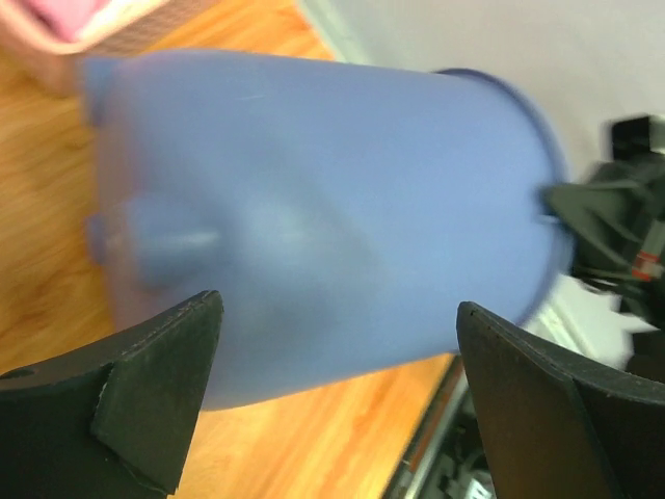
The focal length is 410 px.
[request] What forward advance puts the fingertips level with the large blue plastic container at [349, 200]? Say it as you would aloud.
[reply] Fifty-seven millimetres
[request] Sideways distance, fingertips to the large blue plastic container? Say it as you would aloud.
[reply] Four millimetres to the right
